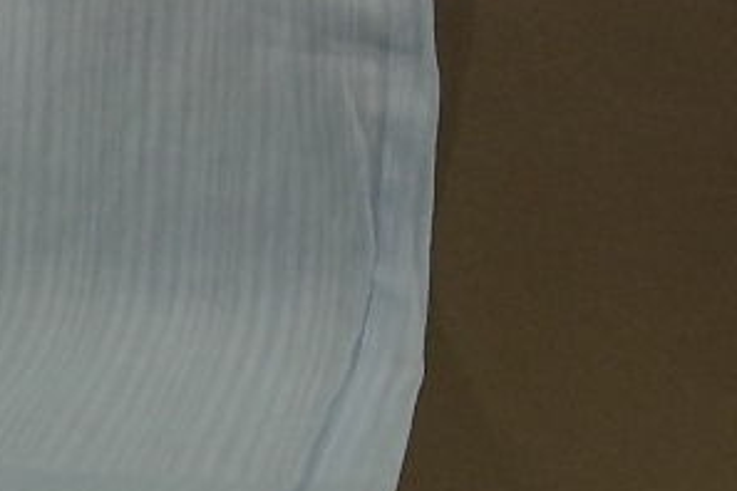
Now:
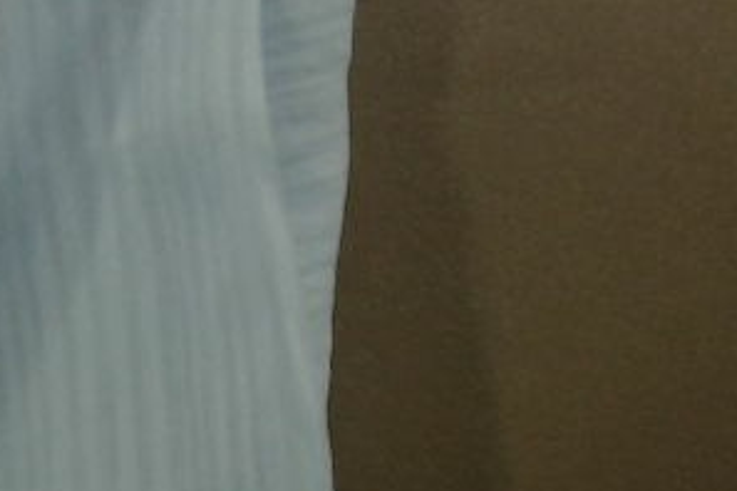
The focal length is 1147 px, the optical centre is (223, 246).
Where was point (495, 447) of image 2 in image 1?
out of view
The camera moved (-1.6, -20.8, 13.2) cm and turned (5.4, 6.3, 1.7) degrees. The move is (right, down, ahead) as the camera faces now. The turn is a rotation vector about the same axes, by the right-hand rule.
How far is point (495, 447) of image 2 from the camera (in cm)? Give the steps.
Same point in image 1: out of view, so can't triangulate
Depth ≈ 16.7 cm
